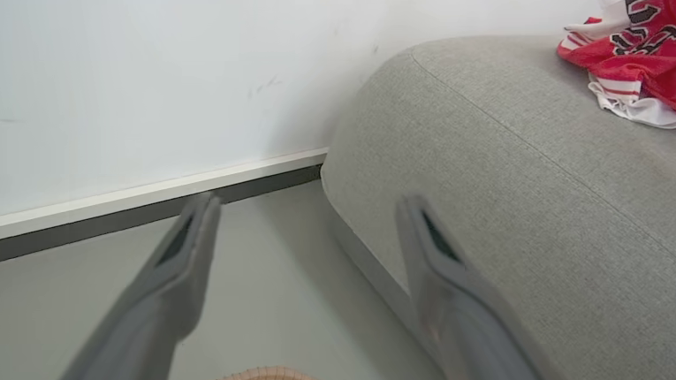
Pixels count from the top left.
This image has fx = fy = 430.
The camera is separated from the spot at <62, 294> by 490 millimetres.
The range from the camera to the spot at <2, 226> is 455 millimetres.
The segment joining the spot at <2, 226> and the spot at <272, 33> has a length of 391 millimetres.
Measured from the camera, the spot at <202, 148> is 582 millimetres away.
